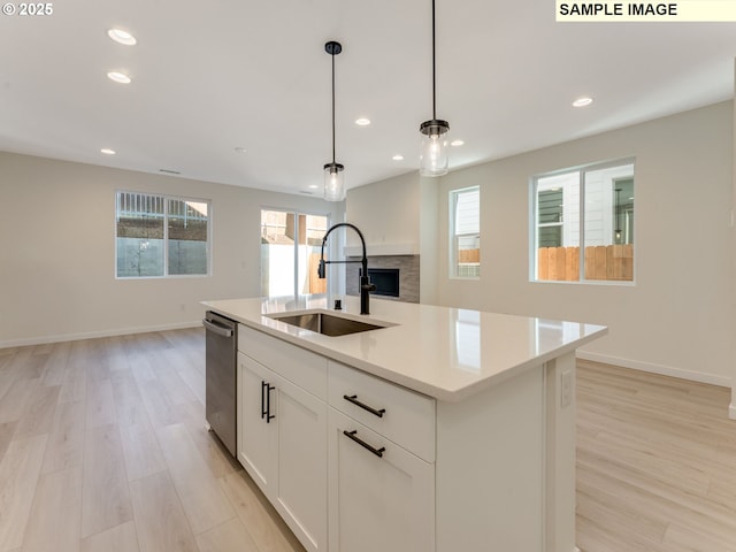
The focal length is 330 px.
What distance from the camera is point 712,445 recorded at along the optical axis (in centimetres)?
214

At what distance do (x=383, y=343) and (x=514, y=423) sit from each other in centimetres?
49

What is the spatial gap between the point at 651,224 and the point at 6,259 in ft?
26.3

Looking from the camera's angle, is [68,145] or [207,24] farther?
[68,145]

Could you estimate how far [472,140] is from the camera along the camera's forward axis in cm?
410

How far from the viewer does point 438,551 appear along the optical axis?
840mm

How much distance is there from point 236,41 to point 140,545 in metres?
2.84

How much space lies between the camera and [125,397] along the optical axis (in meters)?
2.95

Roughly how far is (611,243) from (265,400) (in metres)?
4.17

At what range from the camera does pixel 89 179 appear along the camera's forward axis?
5133 mm

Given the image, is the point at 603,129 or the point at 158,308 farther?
the point at 158,308

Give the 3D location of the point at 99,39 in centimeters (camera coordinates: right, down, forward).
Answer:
(-178, -157, 222)

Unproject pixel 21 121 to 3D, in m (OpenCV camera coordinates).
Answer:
(-3.67, -1.64, 3.54)

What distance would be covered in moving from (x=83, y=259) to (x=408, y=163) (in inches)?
204

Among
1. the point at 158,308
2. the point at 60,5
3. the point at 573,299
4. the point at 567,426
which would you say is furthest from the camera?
the point at 158,308

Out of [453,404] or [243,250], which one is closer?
[453,404]

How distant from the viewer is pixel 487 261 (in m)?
4.98

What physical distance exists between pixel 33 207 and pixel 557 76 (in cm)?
663

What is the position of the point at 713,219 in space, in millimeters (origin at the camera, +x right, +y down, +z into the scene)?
(3253, -536, 3148)

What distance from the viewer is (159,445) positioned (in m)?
2.20

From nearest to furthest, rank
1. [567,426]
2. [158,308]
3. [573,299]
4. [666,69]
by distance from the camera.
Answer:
[567,426] → [666,69] → [573,299] → [158,308]

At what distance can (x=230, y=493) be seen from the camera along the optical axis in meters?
1.74

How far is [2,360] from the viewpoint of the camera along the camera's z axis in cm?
400
